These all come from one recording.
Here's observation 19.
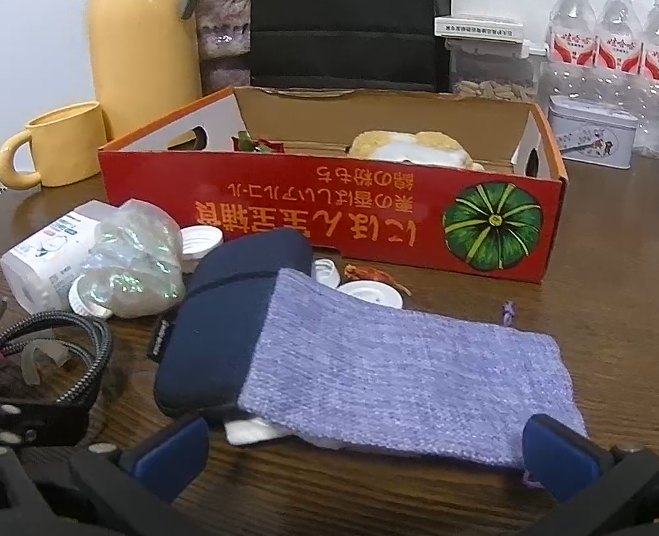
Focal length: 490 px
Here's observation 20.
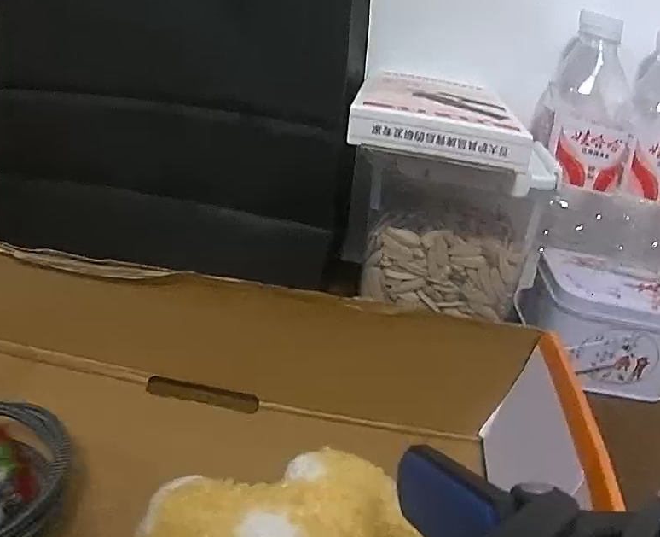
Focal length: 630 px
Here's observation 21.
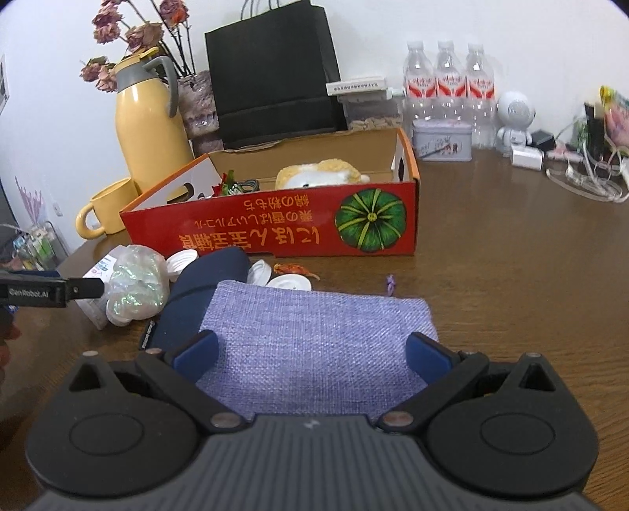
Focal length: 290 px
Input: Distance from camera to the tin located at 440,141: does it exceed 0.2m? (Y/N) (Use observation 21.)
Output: Y
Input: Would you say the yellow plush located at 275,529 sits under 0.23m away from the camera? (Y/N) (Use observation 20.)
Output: Y
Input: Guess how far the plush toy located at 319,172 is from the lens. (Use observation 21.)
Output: 0.277m
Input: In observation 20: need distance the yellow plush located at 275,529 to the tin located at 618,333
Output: 0.276m
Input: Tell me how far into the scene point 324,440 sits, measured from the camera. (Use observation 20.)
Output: 0.303m
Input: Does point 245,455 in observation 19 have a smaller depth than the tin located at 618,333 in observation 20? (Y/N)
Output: Y
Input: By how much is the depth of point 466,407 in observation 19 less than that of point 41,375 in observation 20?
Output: 0.132m
